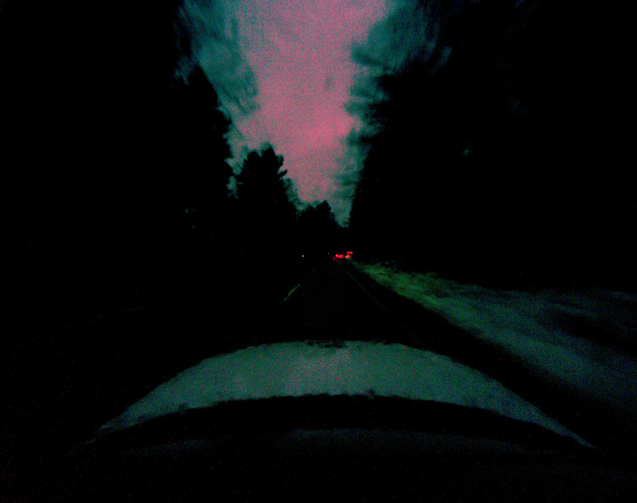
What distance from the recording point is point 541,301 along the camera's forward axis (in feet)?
17.2

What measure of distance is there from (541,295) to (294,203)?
2244 inches

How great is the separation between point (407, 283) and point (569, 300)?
7.04 m

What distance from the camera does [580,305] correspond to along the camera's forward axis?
4.39m

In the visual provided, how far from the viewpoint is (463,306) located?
648cm

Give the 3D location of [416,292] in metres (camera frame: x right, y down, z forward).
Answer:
(3.18, 1.43, 8.08)

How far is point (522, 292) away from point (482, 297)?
3.23ft

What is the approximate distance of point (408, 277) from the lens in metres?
13.2

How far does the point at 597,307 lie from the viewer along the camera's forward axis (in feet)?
13.3

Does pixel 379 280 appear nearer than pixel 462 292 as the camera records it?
No

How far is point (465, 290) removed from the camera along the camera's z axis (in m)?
8.45

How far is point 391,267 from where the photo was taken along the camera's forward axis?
62.5ft

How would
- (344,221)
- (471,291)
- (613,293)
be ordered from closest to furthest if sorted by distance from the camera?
(613,293) → (471,291) → (344,221)

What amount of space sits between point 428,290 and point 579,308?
5130 millimetres

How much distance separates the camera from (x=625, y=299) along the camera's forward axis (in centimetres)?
382

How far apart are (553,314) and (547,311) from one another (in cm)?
16

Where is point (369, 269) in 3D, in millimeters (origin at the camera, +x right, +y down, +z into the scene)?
(4026, 1617, 20556)

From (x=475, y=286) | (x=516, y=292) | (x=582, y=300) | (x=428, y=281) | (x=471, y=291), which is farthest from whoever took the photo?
(x=428, y=281)

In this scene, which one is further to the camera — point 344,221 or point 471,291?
point 344,221

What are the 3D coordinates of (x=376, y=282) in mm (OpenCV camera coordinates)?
(2551, 1527, 11393)

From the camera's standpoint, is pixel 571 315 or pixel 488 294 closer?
pixel 571 315

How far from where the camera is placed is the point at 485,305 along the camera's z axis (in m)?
6.43

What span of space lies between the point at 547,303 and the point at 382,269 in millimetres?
14278
